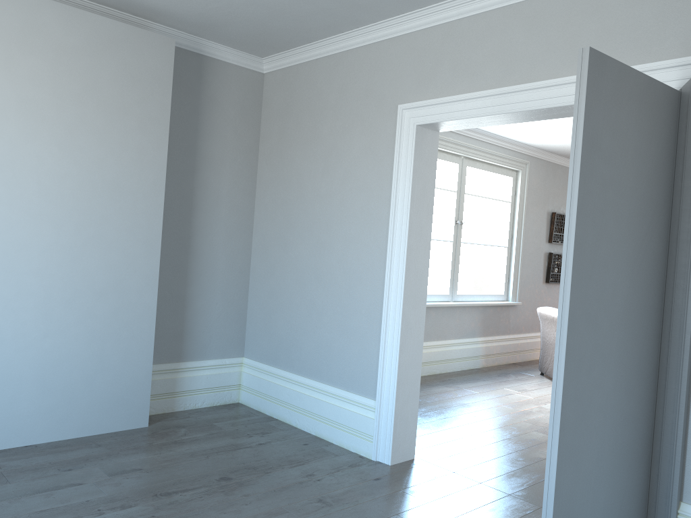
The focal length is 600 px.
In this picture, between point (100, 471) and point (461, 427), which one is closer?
point (100, 471)

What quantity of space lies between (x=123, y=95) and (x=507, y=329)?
543 cm

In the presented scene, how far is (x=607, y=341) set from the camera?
2.28m

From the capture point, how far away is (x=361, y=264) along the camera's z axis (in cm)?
391

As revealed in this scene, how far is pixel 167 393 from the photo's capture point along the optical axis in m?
4.37

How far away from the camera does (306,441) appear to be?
3.96 metres

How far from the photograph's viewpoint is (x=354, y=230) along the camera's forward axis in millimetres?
3973

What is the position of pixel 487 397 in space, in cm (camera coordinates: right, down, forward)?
(133, 133, 559)

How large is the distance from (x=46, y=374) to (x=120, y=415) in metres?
0.56

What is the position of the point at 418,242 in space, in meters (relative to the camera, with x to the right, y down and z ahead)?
(0.45, -0.08, 3.68)

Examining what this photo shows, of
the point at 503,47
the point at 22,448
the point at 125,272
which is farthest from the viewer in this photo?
the point at 125,272

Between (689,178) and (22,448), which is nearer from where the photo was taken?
(689,178)

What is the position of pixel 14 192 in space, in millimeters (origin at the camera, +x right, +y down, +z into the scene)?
(-1875, -355, 3391)

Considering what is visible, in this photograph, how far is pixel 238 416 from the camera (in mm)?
4408

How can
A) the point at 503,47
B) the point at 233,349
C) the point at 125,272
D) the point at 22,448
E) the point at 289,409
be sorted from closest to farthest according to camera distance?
the point at 503,47 → the point at 22,448 → the point at 125,272 → the point at 289,409 → the point at 233,349

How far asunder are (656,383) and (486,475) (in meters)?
1.38

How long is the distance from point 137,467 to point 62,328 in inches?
38.1

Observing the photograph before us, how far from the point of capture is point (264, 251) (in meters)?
4.71

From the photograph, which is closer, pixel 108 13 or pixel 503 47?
pixel 503 47

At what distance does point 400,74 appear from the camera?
12.3 ft

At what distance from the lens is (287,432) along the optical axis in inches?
163

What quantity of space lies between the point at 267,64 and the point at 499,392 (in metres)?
3.73

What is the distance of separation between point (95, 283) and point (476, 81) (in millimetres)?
2584
